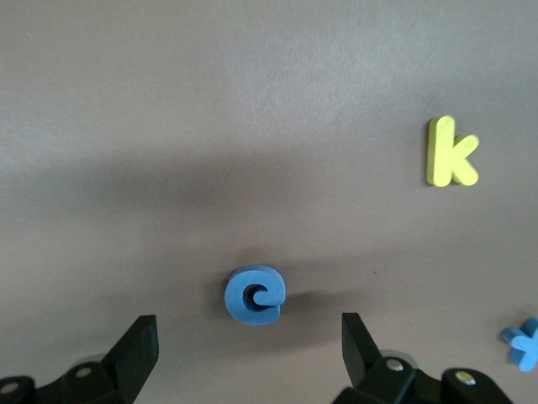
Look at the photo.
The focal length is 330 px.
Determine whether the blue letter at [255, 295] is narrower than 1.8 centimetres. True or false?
false
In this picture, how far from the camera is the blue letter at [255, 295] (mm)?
168 millimetres
